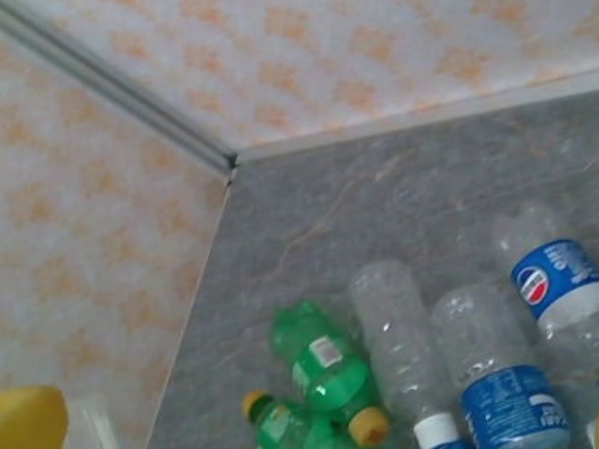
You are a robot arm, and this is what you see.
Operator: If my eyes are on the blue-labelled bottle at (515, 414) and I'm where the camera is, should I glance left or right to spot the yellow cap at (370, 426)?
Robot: left
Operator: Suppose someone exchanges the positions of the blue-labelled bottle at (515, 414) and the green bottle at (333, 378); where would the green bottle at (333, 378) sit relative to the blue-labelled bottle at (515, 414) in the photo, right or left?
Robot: right
